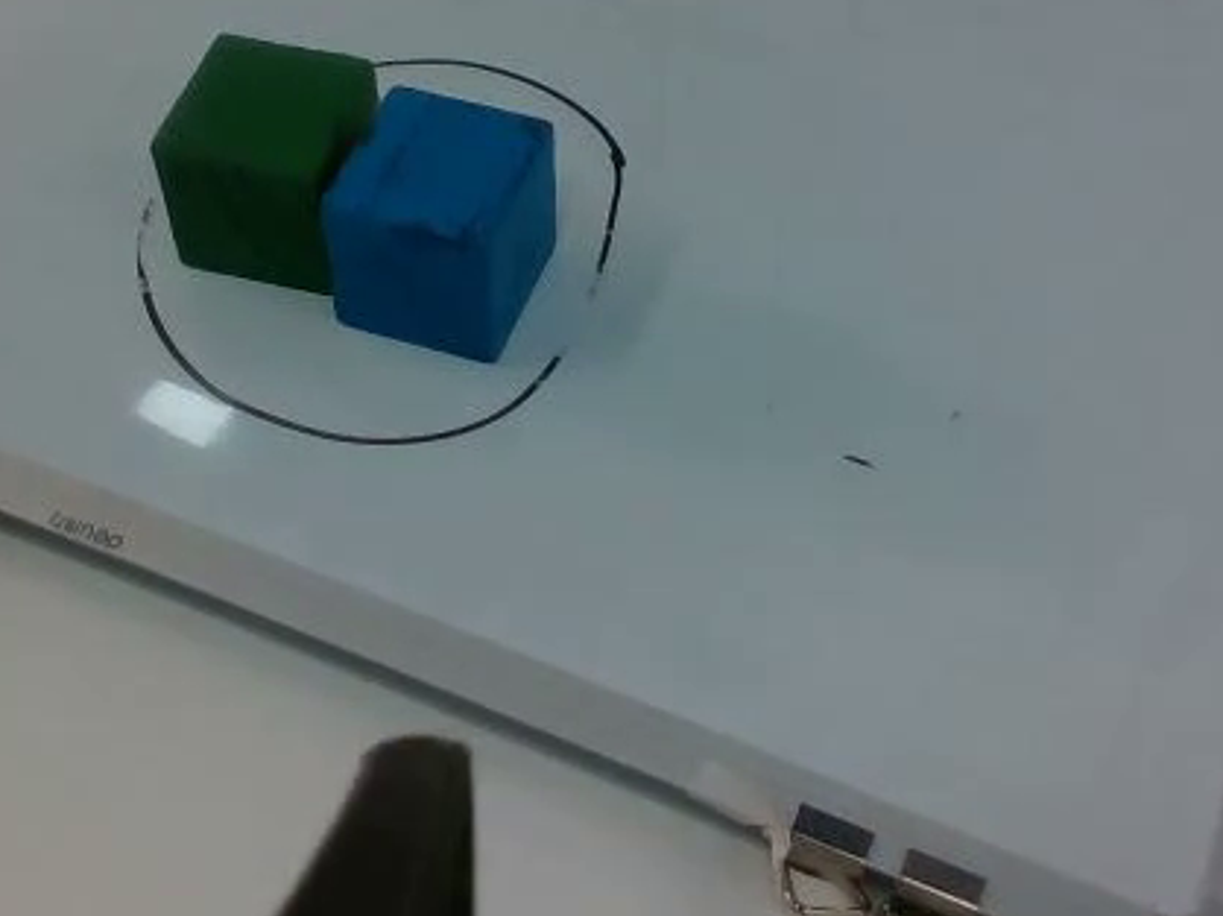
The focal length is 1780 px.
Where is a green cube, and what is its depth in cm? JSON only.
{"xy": [256, 141], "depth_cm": 48.1}
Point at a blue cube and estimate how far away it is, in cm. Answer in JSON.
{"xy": [443, 203], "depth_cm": 46.0}
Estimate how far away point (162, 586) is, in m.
0.454
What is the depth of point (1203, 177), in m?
0.526
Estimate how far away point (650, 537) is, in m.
0.452
